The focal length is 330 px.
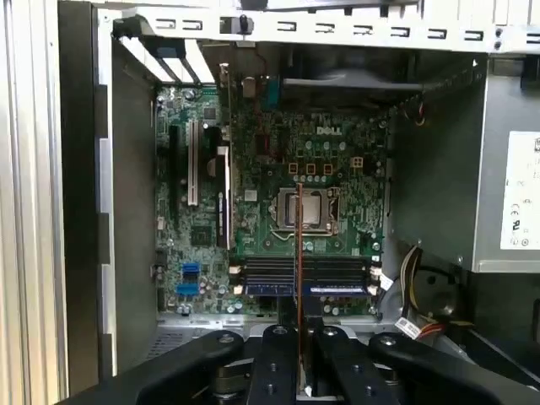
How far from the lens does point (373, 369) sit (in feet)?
0.296

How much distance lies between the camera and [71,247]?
200mm

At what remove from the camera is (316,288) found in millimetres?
350

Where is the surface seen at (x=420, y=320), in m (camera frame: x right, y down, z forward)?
(0.168, 0.128, 0.371)

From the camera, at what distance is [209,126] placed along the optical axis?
1.130 ft

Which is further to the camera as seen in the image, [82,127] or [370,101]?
[370,101]

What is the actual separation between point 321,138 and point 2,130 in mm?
338

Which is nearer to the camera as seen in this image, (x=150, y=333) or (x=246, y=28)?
(x=246, y=28)

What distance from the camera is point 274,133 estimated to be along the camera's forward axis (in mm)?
353

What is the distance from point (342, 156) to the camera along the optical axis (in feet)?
1.172

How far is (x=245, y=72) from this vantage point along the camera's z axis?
0.962 feet

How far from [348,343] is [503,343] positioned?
299 millimetres

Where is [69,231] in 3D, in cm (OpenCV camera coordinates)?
(-12.1, 1.5, 20.0)

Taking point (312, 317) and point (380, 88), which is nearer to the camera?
point (312, 317)

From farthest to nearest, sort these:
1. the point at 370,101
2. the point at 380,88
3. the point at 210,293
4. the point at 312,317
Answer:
the point at 210,293 → the point at 370,101 → the point at 380,88 → the point at 312,317

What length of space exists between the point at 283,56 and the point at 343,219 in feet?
0.645

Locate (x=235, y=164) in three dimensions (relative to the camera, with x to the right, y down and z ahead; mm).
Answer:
(-31, -38, 302)

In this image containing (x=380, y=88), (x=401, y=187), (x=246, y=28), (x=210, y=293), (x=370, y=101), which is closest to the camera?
(x=246, y=28)

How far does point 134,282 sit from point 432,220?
269mm

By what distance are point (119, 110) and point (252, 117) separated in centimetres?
13.3

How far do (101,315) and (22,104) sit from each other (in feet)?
0.900

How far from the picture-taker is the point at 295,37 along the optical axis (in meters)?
0.191

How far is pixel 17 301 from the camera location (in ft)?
1.200
